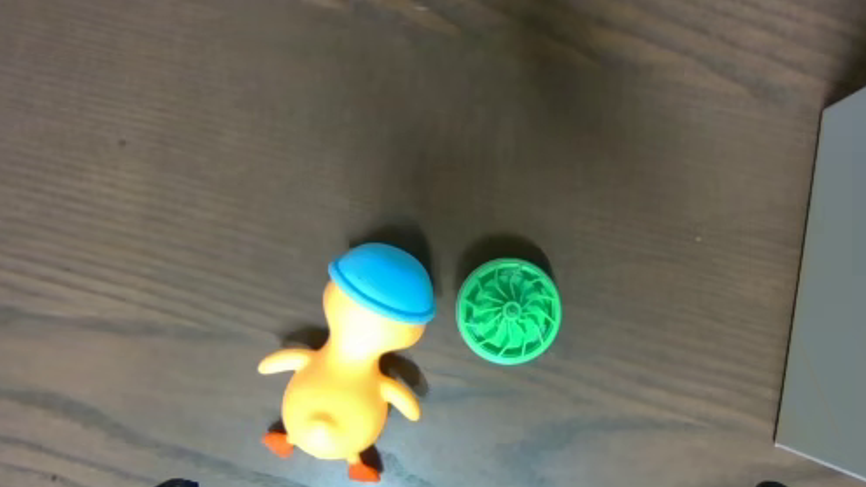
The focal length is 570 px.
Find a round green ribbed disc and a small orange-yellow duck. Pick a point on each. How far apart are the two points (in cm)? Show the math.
Round green ribbed disc: at (508, 311), depth ~ 27.4 cm
Small orange-yellow duck: at (343, 384), depth ~ 26.0 cm
Offset across the image ~ 8.4 cm
Depth offset = 27.4 - 26.0 = 1.4 cm
Total distance = sqrt(offset across the image**2 + depth offset**2) = sqrt(8.4**2 + 1.4**2) = 8.5 cm
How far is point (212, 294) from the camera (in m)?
0.295
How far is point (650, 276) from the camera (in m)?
0.304
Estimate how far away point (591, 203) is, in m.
0.303
